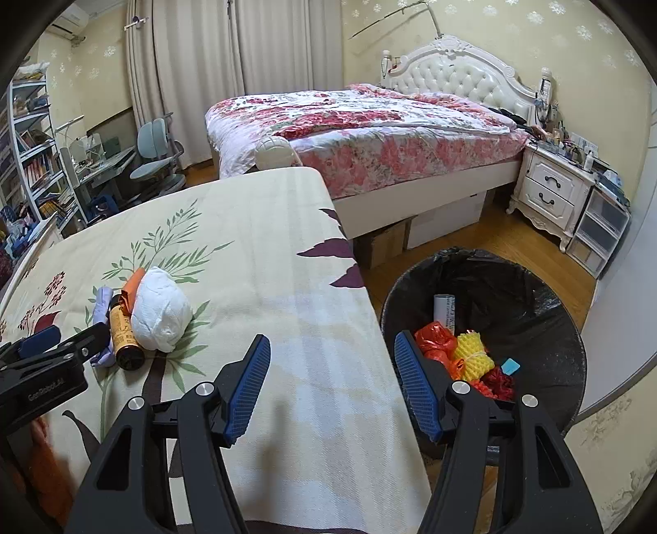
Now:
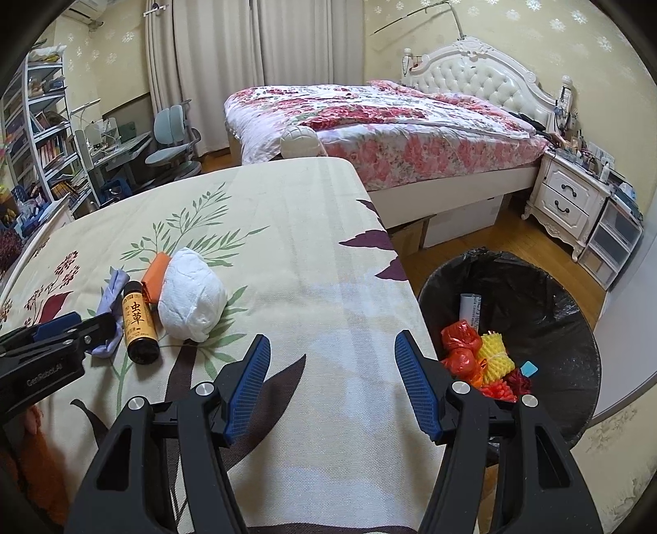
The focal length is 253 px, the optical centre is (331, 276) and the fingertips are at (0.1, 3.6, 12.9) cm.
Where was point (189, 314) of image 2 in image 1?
[155, 325]
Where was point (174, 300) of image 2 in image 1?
[143, 313]
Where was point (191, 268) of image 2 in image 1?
[159, 284]
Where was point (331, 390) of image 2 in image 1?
[283, 397]
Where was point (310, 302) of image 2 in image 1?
[266, 314]
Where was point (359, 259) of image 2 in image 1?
[315, 269]
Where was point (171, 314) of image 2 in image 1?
[140, 326]
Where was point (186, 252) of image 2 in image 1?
[155, 270]
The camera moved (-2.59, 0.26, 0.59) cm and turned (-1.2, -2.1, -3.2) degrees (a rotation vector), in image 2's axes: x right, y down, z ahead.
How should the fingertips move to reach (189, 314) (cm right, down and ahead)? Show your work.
Same point in image 1: (155, 325)
Lens distortion: too large to triangulate
Depth by eye ≈ 12.2 cm
Right of the camera ≈ -7.8 cm
Down from the camera ≈ 2.1 cm
From the fingertips = (right, down, depth) - fingertips = (-7.8, 2.1, 12.2) - (0.1, 3.6, 12.9) = (-7.9, -1.5, -0.7) cm
Between the fingers? no
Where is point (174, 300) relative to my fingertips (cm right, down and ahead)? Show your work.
Same point in image 1: (143, 313)
Lens distortion: too large to triangulate
Depth by eye ≈ 12.4 cm
Right of the camera ≈ -9.0 cm
Down from the camera ≈ 1.3 cm
From the fingertips = (right, down, depth) - fingertips = (-9.0, 1.3, 12.4) - (0.1, 3.6, 12.9) = (-9.1, -2.3, -0.5) cm
Between the fingers? no
